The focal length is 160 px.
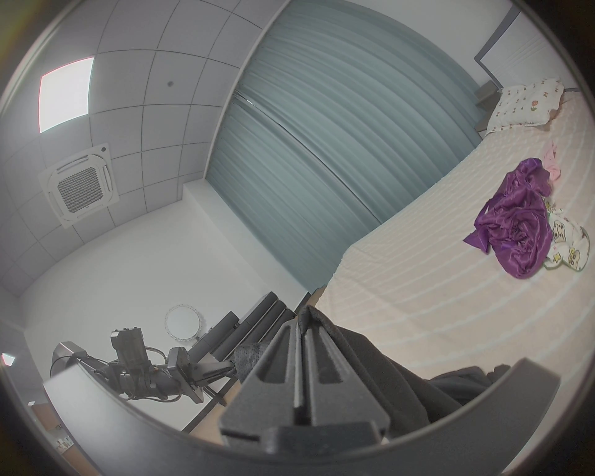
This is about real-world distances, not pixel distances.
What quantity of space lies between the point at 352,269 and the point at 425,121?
1432 millimetres

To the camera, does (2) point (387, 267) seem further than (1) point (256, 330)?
No

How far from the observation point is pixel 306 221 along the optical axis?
2.062 m

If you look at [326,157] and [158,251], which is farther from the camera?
[158,251]

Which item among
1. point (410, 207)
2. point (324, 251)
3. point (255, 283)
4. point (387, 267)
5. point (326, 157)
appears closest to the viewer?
point (387, 267)

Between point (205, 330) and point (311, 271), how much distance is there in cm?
176.1

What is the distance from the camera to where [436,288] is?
36.9 cm

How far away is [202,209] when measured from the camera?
7.903ft

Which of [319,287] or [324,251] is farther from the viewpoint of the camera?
[319,287]

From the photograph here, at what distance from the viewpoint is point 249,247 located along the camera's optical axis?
252.3 centimetres

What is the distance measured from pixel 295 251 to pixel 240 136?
185.7 centimetres

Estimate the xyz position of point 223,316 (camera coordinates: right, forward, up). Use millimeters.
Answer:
(-1067, 2072, -1128)

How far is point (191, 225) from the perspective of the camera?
8.255ft

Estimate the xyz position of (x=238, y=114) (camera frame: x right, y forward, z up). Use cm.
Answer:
(-80.1, 180.0, 171.6)

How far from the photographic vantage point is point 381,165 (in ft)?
4.383

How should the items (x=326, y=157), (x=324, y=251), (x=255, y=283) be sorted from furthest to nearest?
(x=255, y=283)
(x=324, y=251)
(x=326, y=157)

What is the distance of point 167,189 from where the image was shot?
2.210 metres

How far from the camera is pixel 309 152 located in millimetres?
1626

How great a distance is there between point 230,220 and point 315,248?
1493mm

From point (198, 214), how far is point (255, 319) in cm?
199.0

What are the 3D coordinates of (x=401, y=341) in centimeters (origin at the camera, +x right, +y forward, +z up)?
(27.4, 33.0, -27.0)

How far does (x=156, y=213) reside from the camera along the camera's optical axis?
227.3cm

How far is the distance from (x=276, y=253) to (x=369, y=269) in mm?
1931
